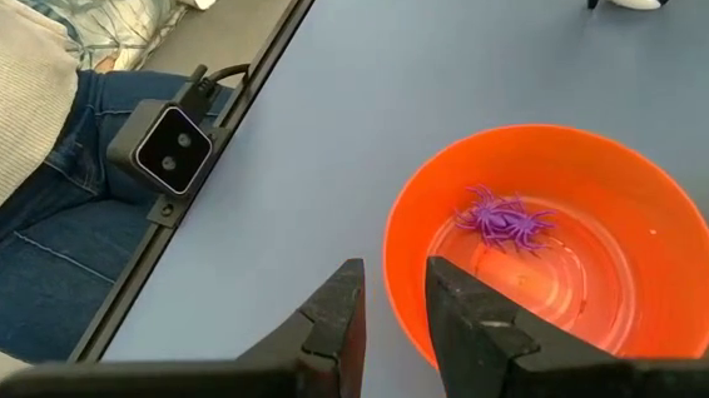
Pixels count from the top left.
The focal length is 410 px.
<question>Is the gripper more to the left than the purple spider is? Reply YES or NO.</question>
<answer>YES.</answer>
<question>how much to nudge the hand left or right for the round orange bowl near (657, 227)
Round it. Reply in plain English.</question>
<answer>Best guess: 11 centimeters right.</answer>
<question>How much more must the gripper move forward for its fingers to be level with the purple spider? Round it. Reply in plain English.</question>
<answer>Approx. 9 centimeters.</answer>
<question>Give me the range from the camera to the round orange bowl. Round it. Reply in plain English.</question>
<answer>16 centimeters.</answer>
